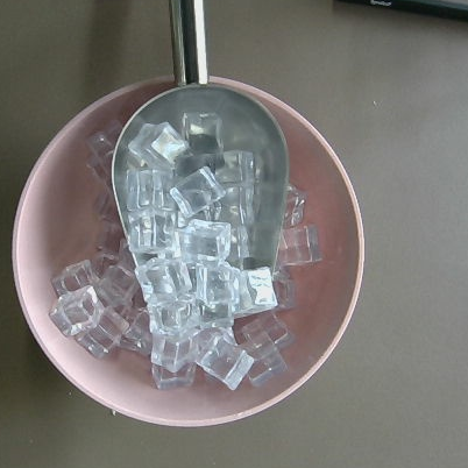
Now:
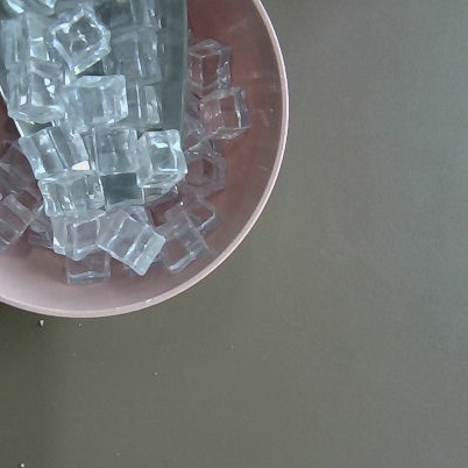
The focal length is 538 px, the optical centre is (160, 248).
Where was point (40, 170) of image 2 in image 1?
[149, 294]
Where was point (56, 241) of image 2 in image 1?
[154, 353]
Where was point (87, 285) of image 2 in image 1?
[172, 390]
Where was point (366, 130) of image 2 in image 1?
[406, 255]
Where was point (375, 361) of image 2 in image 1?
[408, 458]
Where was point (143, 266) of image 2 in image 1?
[235, 382]
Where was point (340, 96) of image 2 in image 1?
[385, 224]
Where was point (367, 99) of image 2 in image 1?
[407, 228]
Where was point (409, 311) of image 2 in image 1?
[438, 414]
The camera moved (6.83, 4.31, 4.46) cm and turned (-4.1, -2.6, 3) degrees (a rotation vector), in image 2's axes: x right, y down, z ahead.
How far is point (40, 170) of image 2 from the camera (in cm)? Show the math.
Same point in image 1: (149, 294)
Lens distortion: small
Without the rotation = (149, 294) rotated by (4.1, 2.6, -3) degrees = (175, 255)
Parallax in x = 175 - 40 = 135 px
Pixels from centre = 175 - 160 = 15 px
Depth = (focal length * move right - pixels from centre * move ahead) / parallax = (538 * 6.83 - 15 * 4.46) / 135 = (3674.54 - 66.9) / 135 = 3607.64 / 135 = 26.7 cm
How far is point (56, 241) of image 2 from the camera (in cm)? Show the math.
Same point in image 1: (154, 353)
Lens distortion: small
Without the rotation = (154, 353) rotated by (4.1, 2.6, -3) degrees = (183, 313)
Parallax in x = 183 - 56 = 127 px
Pixels from centre = 183 - 160 = 23 px
Depth = (focal length * move right - pixels from centre * move ahead) / parallax = (538 * 6.83 - 23 * 4.46) / 127 = (3674.54 - 102.58) / 127 = 3571.96 / 127 = 28.1 cm
